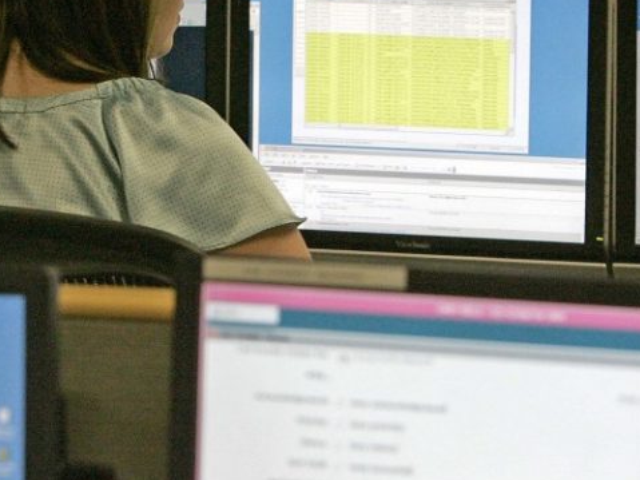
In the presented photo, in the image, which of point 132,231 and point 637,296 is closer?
point 637,296

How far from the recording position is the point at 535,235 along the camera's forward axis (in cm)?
403

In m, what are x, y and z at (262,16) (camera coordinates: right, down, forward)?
(-0.07, -0.27, 4.06)

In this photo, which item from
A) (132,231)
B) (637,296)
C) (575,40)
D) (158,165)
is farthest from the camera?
(575,40)

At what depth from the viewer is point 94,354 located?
6.52ft

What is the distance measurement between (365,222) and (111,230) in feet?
6.13

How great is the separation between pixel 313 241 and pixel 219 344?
2.35 m

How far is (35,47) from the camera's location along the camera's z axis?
127 inches

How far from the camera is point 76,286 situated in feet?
6.79

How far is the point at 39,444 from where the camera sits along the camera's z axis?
5.74ft

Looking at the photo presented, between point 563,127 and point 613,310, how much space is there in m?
2.27

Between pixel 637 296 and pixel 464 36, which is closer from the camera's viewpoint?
pixel 637 296

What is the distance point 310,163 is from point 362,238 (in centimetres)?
11

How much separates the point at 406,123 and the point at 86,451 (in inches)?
81.3

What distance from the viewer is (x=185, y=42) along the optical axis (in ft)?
13.6

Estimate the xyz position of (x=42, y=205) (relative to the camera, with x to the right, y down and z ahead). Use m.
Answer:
(-0.25, -0.03, 2.99)

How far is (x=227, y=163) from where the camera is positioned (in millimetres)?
3090

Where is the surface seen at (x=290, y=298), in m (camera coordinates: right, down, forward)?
(-0.02, 0.03, 1.76)

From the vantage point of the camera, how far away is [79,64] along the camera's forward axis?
127 inches

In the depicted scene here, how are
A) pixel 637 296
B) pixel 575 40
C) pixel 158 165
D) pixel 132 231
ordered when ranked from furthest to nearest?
pixel 575 40 > pixel 158 165 > pixel 132 231 > pixel 637 296

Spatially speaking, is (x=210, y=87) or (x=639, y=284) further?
(x=210, y=87)

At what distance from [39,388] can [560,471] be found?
0.28 meters

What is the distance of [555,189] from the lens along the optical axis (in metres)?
3.99
